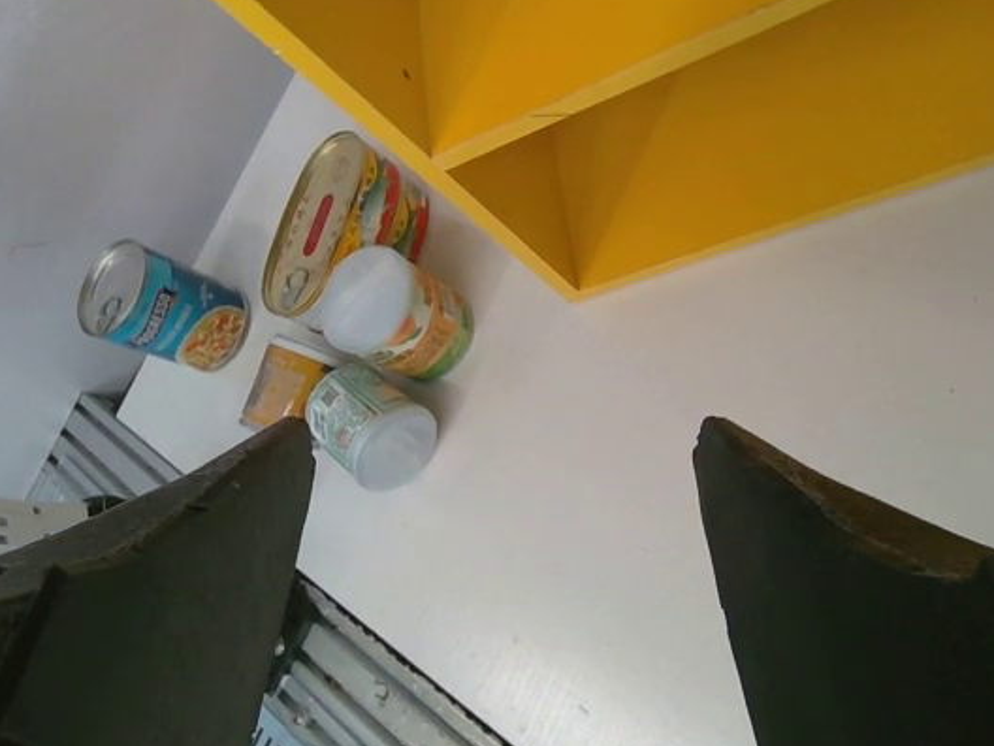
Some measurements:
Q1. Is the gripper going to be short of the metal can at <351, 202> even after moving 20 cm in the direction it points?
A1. yes

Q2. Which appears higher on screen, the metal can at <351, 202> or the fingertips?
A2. the metal can at <351, 202>

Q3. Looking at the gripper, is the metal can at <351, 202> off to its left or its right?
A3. left

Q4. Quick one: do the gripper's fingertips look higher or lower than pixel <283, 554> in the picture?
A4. higher

